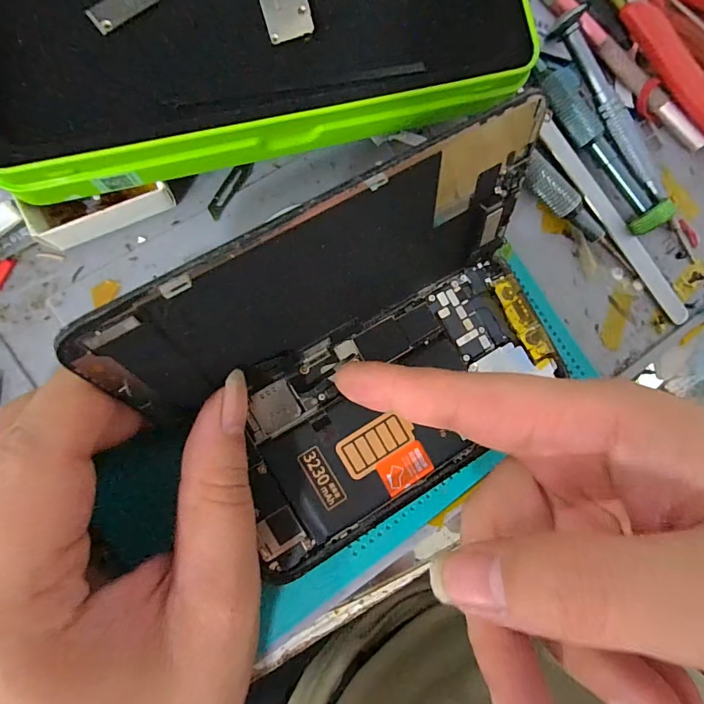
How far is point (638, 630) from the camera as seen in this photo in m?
0.08

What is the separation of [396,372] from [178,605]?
90 mm

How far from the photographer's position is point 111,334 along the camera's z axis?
9.4 centimetres

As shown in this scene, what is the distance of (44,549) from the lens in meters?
0.09

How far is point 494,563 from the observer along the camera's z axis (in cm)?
10.3

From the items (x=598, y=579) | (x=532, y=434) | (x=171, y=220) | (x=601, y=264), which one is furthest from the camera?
(x=601, y=264)

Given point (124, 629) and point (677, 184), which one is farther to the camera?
point (677, 184)

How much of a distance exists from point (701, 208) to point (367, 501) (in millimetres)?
214

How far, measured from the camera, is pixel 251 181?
0.562ft

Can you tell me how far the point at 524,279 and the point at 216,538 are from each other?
157mm

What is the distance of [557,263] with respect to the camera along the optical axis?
194 millimetres

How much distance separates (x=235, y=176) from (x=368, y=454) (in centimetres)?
12.4

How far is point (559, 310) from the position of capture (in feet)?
0.63

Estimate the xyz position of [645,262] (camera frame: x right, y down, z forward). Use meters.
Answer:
(0.138, -0.042, 0.198)

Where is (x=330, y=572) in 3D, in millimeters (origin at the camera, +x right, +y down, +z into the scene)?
(-8, 86, 164)

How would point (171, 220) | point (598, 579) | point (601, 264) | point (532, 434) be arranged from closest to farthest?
point (598, 579), point (532, 434), point (171, 220), point (601, 264)

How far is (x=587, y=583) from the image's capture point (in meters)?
0.09

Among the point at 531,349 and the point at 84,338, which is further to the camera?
the point at 531,349

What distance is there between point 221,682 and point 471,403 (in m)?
0.10

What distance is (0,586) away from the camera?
0.278 feet

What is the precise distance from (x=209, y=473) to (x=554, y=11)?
24.2 cm

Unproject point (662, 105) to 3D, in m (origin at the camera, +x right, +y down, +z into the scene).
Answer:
(0.144, -0.115, 0.196)

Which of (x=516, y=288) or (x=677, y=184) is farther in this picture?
(x=677, y=184)
